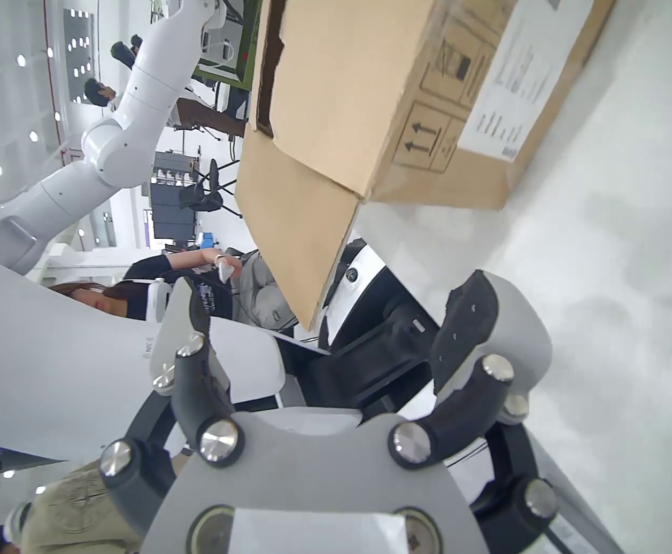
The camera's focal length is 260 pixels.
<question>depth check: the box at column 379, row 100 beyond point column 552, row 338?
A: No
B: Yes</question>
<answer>A</answer>
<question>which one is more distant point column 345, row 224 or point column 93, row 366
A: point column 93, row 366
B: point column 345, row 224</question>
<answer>A</answer>
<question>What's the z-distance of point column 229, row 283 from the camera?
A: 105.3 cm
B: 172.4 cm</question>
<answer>A</answer>
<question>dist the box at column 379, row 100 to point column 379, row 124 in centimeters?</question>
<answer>1.2 cm</answer>
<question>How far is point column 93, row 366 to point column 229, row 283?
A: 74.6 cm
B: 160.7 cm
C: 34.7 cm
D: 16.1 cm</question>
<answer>A</answer>
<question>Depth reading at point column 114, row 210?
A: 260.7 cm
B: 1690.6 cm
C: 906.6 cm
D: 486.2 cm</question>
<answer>D</answer>
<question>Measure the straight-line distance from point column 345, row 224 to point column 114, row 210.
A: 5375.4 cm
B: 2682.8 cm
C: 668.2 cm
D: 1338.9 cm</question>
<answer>C</answer>
